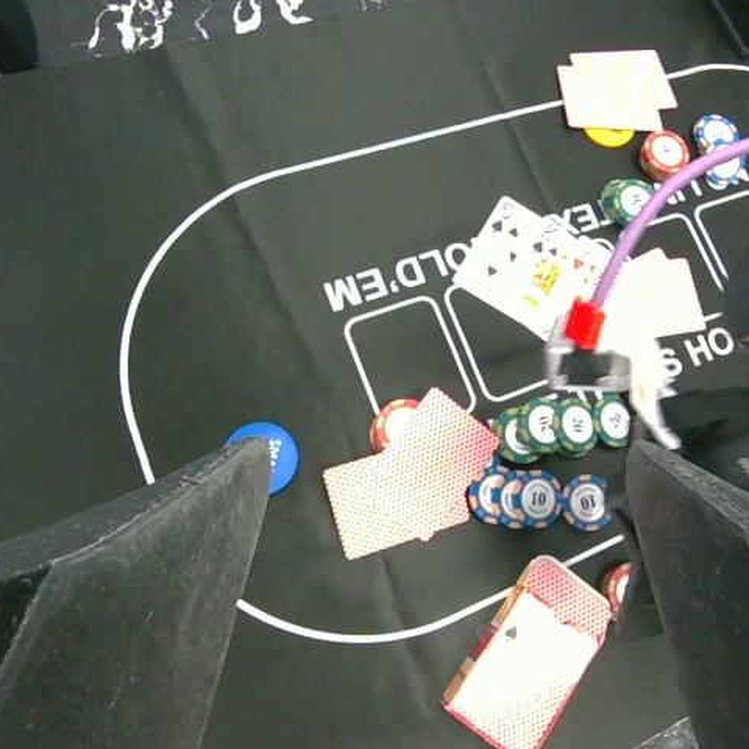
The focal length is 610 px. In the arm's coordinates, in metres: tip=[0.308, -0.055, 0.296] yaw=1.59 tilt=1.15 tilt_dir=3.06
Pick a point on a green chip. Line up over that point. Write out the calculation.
Green chip: pixel (537, 414)
Where the gripper would land: (366, 509)
Error right in the picture ≈ 0.118 m
Error up in the picture ≈ 0.069 m
Picture right, in the arm's axes = (cos(yaw), sin(yaw)) = (cos(1.59), sin(1.59)) = (-0.019, 1.000)
Picture up, in the arm's axes = (-sin(yaw), cos(yaw)) = (-1.000, -0.019)
Move = error right × picture right + error up × picture up = 0.118 × (-0.019, 1.000) + 0.069 × (-1.000, -0.019) = (-0.071, 0.117) m
Target = tip + move = (0.308, -0.055) + (-0.071, 0.117) = (0.237, 0.062) m
Distance to move = √((-0.071)² + 0.117²) = 0.137 m
Lined up to begin with (within 0.02 m)? 0.137 ≥ 0.02, so no
